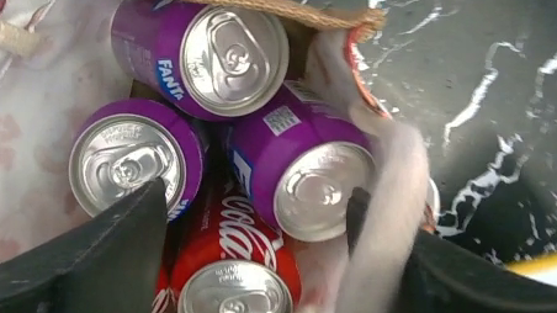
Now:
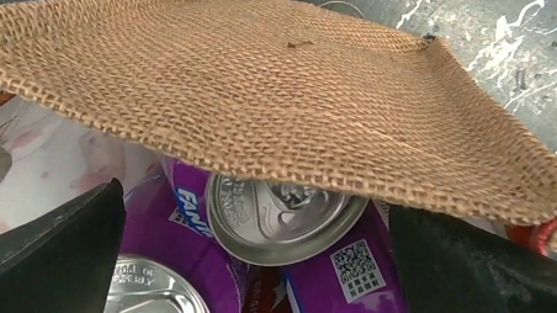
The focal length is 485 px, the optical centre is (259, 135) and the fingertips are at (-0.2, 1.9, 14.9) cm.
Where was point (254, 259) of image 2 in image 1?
[212, 109]
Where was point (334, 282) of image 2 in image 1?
[266, 130]
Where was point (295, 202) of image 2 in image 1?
[236, 70]
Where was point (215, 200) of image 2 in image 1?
[185, 65]
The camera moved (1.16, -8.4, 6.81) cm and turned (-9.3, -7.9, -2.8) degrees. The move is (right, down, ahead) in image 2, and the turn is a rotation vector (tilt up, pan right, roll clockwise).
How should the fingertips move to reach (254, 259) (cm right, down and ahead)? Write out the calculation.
Match in image 1: (212, 109)
Lens distortion: small
With the camera's turn undone = (212, 109) rotated by (9.3, 7.9, 2.8) degrees = (282, 28)
Shift in y = 28 − 259 = -231 px
Pixels from centre = 28 − 135 = -107 px
Depth = (focal length × move down − pixels from centre × move ahead) ÷ shift = (485 × (-8.4) − (-107) × 6.81) ÷ (-231) = (-4074 − (-728.67)) ÷ (-231) = -3345.33 ÷ (-231) = 14.5 cm
Right of the camera = (x − centre x) × depth ÷ focal length = (254 − 259) × 14.5 ÷ 485 = -0.1 cm
Down from the camera = (y − centre y) × depth ÷ focal length = (259 − 135) × 14.5 ÷ 485 = 3.7 cm
Offset = (right, down, depth) − fingertips = (-0.1, 3.7, 14.5) − (-0.2, 1.9, 14.9) = (0.1, 1.8, -0.4) cm
Between the fingers? yes
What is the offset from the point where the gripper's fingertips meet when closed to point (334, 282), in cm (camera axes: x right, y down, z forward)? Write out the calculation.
Match in image 1: (266, 130)
Lens distortion: small
With the camera's turn undone = (266, 130) rotated by (9.3, 7.9, 2.8) degrees = (336, 52)
Shift in y = 52 − 282 = -230 px
Pixels from centre = 52 − 135 = -83 px
Depth = (focal length × move down − pixels from centre × move ahead) ÷ shift = (485 × (-8.4) − (-83) × 6.81) ÷ (-230) = (-4074 − (-565.23)) ÷ (-230) = -3508.77 ÷ (-230) = 15.3 cm
Right of the camera = (x − centre x) × depth ÷ focal length = (334 − 259) × 15.3 ÷ 485 = 2.4 cm
Down from the camera = (y − centre y) × depth ÷ focal length = (282 − 135) × 15.3 ÷ 485 = 4.6 cm
Offset = (right, down, depth) − fingertips = (2.4, 4.6, 15.3) − (-0.2, 1.9, 14.9) = (2.6, 2.7, 0.4) cm
Between the fingers? no
